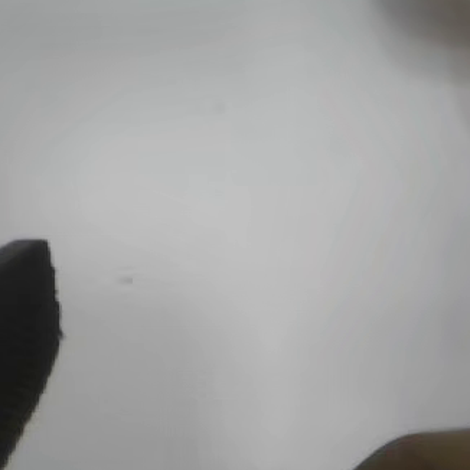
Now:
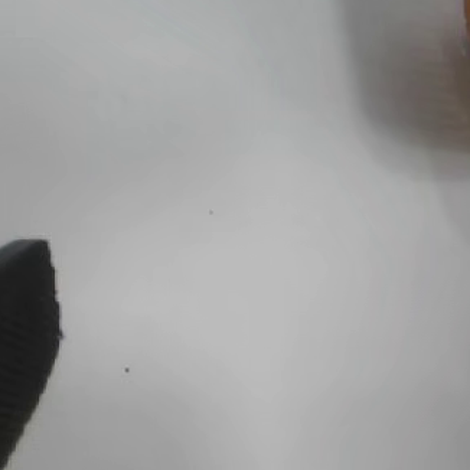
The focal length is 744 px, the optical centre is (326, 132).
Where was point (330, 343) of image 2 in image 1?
[337, 256]
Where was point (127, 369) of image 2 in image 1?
[127, 280]
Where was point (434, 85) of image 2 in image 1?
out of view
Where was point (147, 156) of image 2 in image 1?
[143, 50]
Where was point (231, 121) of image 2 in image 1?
[233, 12]
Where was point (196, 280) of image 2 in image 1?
[197, 187]
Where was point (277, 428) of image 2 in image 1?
[281, 343]
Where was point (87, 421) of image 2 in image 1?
[87, 333]
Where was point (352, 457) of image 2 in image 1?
[357, 372]
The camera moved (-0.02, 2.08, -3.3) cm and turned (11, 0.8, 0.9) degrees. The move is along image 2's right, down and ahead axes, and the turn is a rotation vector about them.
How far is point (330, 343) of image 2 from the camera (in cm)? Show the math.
In image 1: (337, 256)
Lens distortion: small
Corrected for the turn = (337, 256) rotated by (-11, -0.8, -0.9) degrees = (330, 409)
Shift in y = 409 - 343 = 66 px
Pixels from centre = 409 - 132 = 277 px
Depth = (focal length × move down - pixels from centre × move ahead) / shift = (744 × 2.08 - 277 × (-3.3)) / 66 = (1547.52 - (-914.1)) / 66 = 2461.62 / 66 = 37.3 cm
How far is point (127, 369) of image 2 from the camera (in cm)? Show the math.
In image 1: (127, 280)
Lens distortion: small
Corrected for the turn = (127, 280) rotated by (-11, -0.8, -0.9) degrees = (107, 441)
Shift in y = 441 - 369 = 72 px
Pixels from centre = 441 - 132 = 309 px
Depth = (focal length × move down - pixels from centre × move ahead) / shift = (744 × 2.08 - 309 × (-3.3)) / 72 = (1547.52 - (-1019.7)) / 72 = 2567.22 / 72 = 35.7 cm
